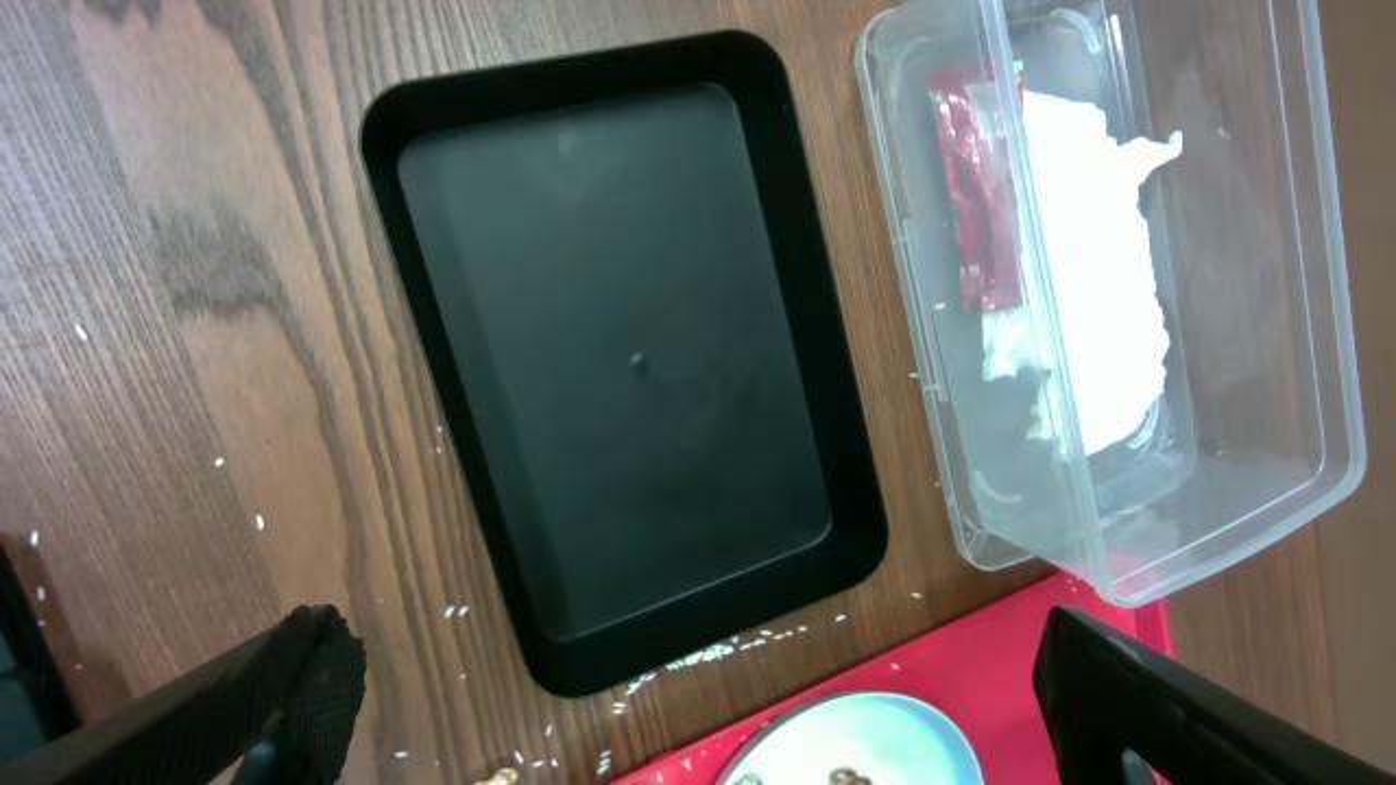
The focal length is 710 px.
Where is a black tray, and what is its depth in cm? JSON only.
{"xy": [590, 177], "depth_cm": 34.0}
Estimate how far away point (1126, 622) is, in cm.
46.8
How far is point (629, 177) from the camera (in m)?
0.346
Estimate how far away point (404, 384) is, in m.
0.321
